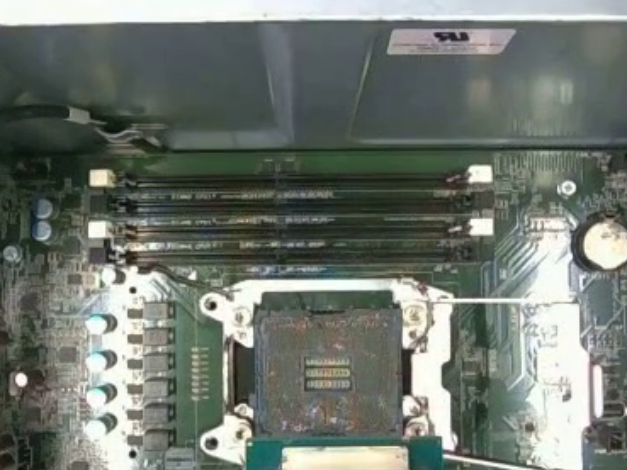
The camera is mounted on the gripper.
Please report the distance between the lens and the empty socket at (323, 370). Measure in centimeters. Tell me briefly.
The empty socket at (323, 370) lies at roughly 26.9 cm from the camera.
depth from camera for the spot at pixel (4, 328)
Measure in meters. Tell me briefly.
The spot at pixel (4, 328) sits 0.273 m from the camera.
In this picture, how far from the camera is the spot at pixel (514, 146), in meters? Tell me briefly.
The depth of the spot at pixel (514, 146) is 0.281 m.
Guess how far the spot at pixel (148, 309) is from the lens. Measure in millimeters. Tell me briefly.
The spot at pixel (148, 309) is at a depth of 269 mm.
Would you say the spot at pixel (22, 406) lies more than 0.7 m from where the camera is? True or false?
False
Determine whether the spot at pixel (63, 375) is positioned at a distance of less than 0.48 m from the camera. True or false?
True
